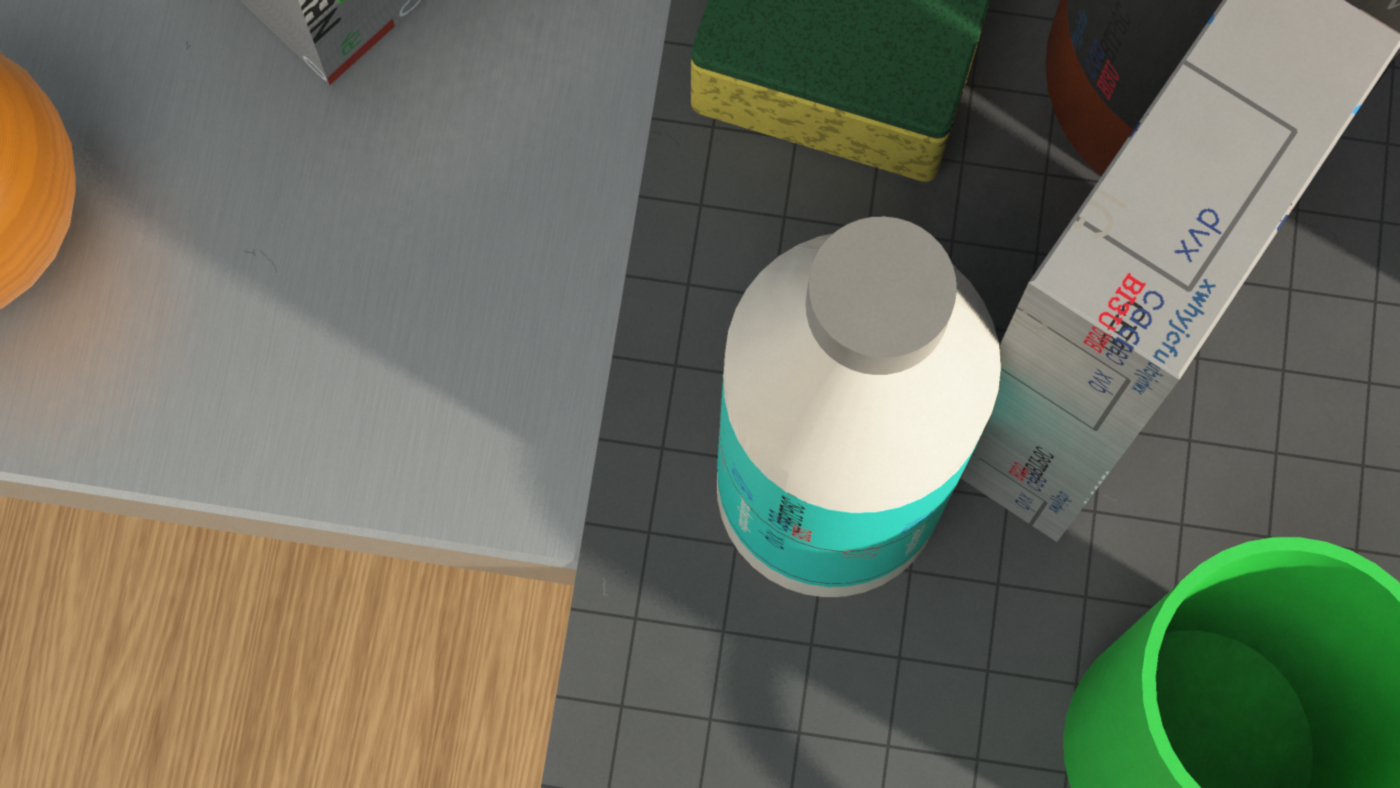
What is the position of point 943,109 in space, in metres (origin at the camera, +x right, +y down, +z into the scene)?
(0.066, -0.077, 0.637)

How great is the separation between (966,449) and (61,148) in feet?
0.865

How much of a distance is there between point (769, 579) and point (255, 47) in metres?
0.215

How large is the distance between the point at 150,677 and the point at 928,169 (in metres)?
0.856

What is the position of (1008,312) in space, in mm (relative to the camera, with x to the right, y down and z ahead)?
(87, -23, 664)

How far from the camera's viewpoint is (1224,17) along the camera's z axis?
508 mm

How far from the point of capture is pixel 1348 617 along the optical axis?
563 millimetres

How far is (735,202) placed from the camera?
672 millimetres

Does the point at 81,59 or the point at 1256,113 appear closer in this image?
the point at 1256,113

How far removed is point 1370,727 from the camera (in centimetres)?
57.5

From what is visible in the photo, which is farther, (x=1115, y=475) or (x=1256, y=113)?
(x=1115, y=475)

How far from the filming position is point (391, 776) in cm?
137.7

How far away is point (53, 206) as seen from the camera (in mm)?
625

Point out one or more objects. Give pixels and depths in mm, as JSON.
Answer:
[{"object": "bottle", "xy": [851, 405], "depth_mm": 501}]

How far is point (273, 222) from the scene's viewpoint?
0.671 metres

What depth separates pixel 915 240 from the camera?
48.1 centimetres

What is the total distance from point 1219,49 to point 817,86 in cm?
15.4

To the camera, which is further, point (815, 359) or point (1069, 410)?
point (1069, 410)
